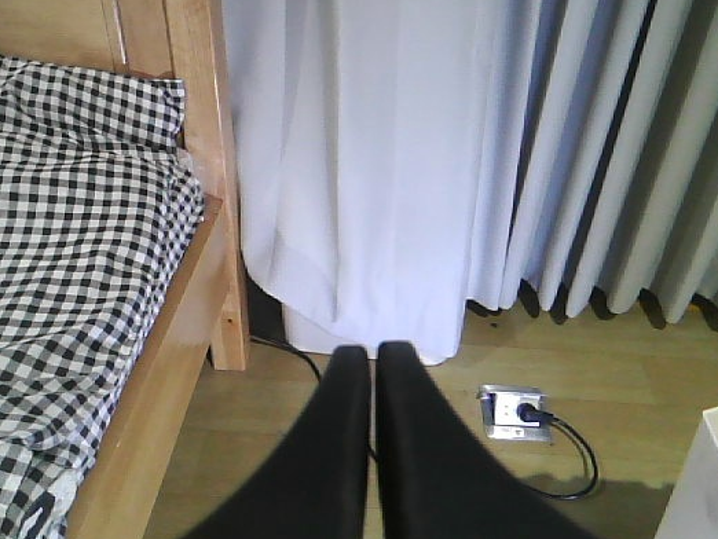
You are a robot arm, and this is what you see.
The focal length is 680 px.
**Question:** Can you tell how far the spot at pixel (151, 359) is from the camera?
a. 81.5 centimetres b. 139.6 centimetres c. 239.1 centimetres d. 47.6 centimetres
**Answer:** a.

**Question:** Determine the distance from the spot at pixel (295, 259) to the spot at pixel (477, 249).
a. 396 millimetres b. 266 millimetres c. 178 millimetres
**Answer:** a.

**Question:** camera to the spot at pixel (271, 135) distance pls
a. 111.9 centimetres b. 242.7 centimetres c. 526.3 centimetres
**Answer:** a.

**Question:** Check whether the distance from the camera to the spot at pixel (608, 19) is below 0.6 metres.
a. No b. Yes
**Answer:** a.

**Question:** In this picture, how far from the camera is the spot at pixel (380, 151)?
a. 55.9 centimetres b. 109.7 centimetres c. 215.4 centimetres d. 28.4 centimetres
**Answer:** b.

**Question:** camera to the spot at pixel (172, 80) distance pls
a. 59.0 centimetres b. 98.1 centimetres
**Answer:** b.

